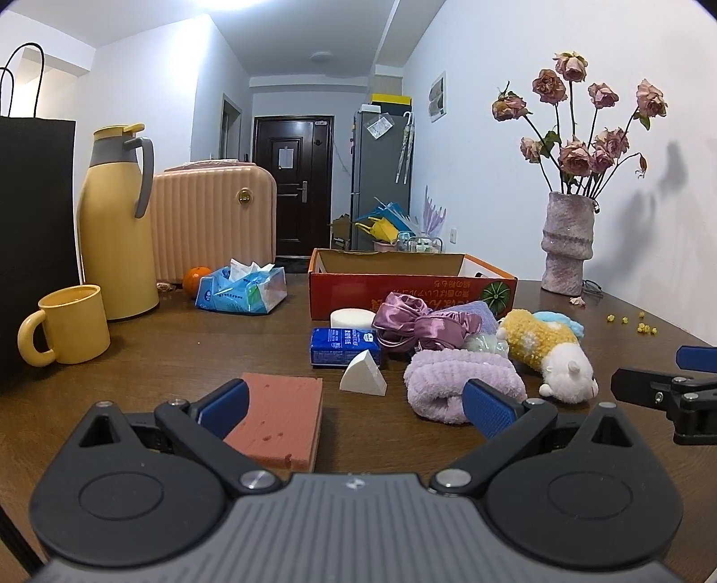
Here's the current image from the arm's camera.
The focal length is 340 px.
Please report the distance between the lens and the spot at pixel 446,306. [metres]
Approximately 0.50 metres.
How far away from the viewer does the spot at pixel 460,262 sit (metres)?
Approximately 0.72 metres.
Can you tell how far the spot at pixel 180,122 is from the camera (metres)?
Approximately 2.30 metres.
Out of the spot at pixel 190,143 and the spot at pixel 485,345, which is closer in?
The spot at pixel 485,345.
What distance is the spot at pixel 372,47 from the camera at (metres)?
Approximately 2.99 metres.
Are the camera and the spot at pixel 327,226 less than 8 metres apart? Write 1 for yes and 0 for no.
1
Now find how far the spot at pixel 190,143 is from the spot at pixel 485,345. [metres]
Approximately 2.93 metres.
